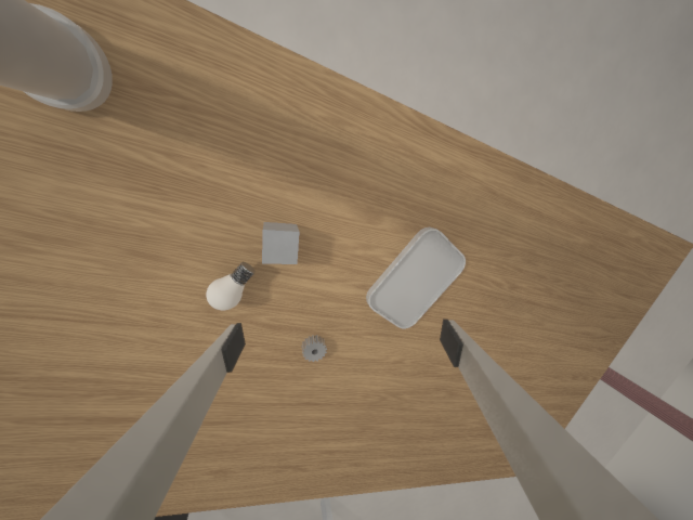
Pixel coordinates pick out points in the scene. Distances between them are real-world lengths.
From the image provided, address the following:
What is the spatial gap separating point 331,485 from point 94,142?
0.85 meters

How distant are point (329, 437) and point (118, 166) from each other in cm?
64.4

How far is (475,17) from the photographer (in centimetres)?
109.0

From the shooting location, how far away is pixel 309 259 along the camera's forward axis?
437 millimetres

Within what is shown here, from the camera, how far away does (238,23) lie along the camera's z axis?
0.90 meters

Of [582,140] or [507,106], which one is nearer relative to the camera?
[507,106]

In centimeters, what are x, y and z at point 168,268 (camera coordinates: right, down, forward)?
(-26.4, 1.2, 38.5)

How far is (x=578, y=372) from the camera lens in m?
0.78

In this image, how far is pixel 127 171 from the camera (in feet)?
1.09

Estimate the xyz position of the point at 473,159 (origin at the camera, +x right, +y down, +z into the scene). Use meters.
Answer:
(0.221, -0.174, 0.451)

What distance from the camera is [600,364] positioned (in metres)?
0.80

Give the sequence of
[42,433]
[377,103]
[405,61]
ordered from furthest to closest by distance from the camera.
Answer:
[405,61] → [42,433] → [377,103]

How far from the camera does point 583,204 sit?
551 mm

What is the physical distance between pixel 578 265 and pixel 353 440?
67.9 centimetres

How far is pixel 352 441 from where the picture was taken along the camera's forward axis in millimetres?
627

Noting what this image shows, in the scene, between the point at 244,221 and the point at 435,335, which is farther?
the point at 435,335

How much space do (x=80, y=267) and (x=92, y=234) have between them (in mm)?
51
